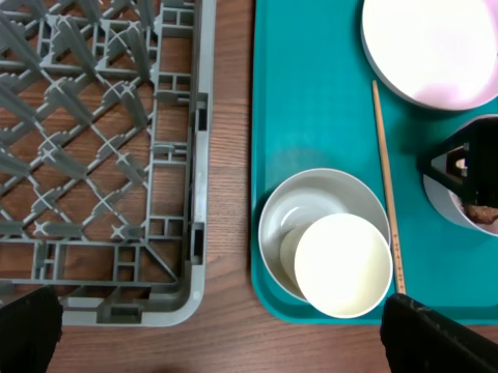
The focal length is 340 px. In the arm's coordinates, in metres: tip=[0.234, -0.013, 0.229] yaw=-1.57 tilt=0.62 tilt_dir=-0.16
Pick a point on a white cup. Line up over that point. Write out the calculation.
White cup: pixel (336, 258)
Spot straight below the gripper: (199, 267)
Offset right in the picture ≈ 0.103 m
Offset up in the picture ≈ 0.006 m
Picture right, in the arm's axes = (cos(yaw), sin(yaw)) = (cos(-1.57), sin(-1.57)) = (0.001, -1.000)
Picture up, in the arm's axes = (-sin(yaw), cos(yaw)) = (1.000, 0.001)
Move = offset right × picture right + offset up × picture up = 0.103 × (0.001, -1.000) + 0.006 × (1.000, 0.001) = (0.006, -0.103) m
Goal = tip + move = (0.234, -0.013) + (0.006, -0.103) = (0.240, -0.116) m
Distance to move = √(0.006² + (-0.103)²) = 0.103 m
Lined up before moving (within 0.02 m)? 0.103 ≥ 0.02, so no
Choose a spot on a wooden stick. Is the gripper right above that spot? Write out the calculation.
Wooden stick: pixel (375, 87)
Spot straight below the gripper: (199, 267)
Offset right in the picture ≈ 0.193 m
Offset up in the picture ≈ 0.185 m
Picture right, in the arm's axes = (cos(yaw), sin(yaw)) = (cos(-1.57), sin(-1.57)) = (0.001, -1.000)
Picture up, in the arm's axes = (-sin(yaw), cos(yaw)) = (1.000, 0.001)
Move = offset right × picture right + offset up × picture up = 0.193 × (0.001, -1.000) + 0.185 × (1.000, 0.001) = (0.185, -0.193) m
Goal = tip + move = (0.234, -0.013) + (0.185, -0.193) = (0.419, -0.206) m
Distance to move = √(0.185² + (-0.193)²) = 0.267 m
Lined up (within 0.02 m)? 0.267 ≥ 0.02, so no
